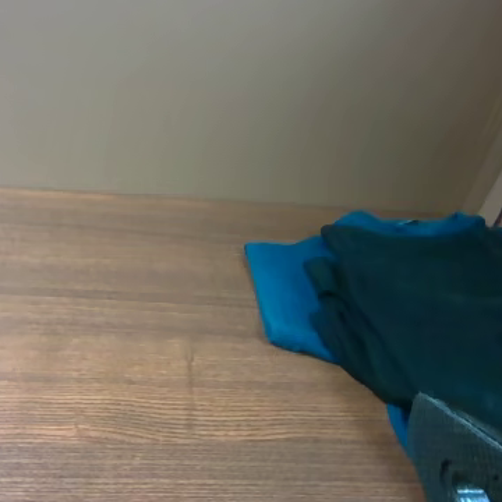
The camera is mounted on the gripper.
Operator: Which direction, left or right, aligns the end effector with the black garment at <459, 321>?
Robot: right
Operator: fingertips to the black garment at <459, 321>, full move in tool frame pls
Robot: right 20.6 cm, then down 13.2 cm, then forward 23.6 cm
